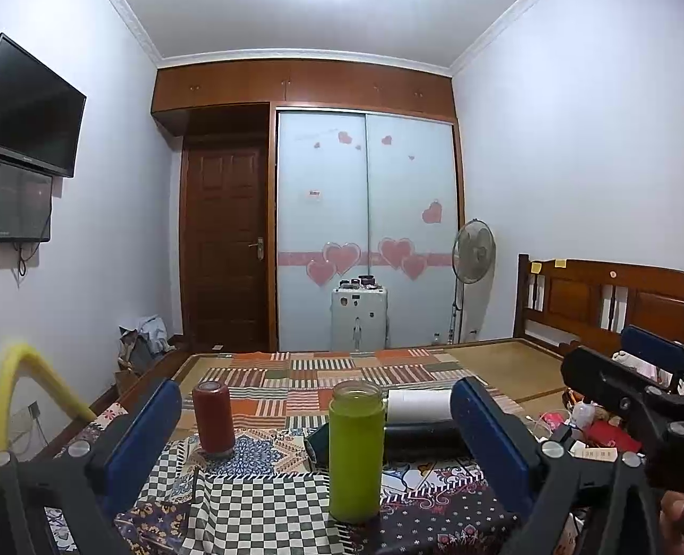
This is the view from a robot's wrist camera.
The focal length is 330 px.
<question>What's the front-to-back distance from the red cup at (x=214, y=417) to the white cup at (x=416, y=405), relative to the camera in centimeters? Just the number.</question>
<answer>8</answer>
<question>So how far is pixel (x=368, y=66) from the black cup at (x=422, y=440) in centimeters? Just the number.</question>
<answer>281</answer>
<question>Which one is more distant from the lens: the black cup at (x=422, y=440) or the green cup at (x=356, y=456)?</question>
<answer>black cup</answer>
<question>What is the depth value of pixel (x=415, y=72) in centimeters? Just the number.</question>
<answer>243</answer>
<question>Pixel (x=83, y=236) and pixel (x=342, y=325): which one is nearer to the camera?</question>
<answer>pixel (x=83, y=236)</answer>
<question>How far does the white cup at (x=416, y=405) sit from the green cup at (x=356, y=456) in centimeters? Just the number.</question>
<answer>24</answer>
